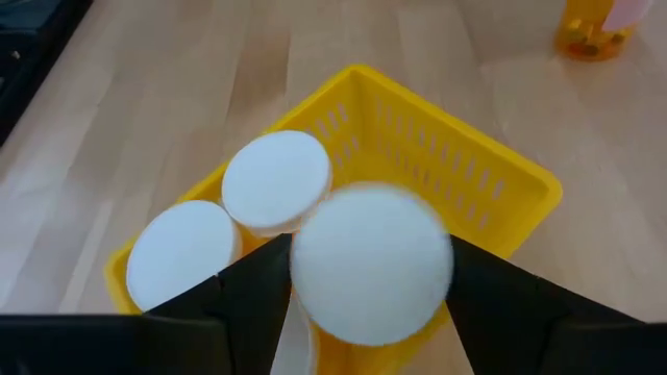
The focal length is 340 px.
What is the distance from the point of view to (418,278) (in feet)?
0.299

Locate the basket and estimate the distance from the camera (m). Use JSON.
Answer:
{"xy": [490, 182], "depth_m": 0.138}

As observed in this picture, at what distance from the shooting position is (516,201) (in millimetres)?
131

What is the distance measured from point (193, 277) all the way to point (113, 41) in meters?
0.398

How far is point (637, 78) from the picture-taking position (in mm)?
191

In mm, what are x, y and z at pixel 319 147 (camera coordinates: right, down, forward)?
(-7, -17, 131)

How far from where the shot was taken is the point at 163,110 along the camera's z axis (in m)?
0.290

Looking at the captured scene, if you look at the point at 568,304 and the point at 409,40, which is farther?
the point at 409,40

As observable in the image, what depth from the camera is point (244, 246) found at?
0.405ft

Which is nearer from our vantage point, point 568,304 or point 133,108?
point 568,304

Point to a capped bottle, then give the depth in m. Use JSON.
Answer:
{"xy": [371, 264], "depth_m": 0.094}

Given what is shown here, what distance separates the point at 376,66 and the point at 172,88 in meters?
0.187

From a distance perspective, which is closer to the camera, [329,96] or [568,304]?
[568,304]

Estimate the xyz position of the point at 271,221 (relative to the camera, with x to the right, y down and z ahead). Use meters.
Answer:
(-0.023, 0.010, 0.118)

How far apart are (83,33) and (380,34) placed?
1.270ft

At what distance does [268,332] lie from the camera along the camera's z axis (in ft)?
0.233

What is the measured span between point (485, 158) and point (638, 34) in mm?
169

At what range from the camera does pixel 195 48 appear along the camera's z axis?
330 mm

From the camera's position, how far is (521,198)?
128 mm
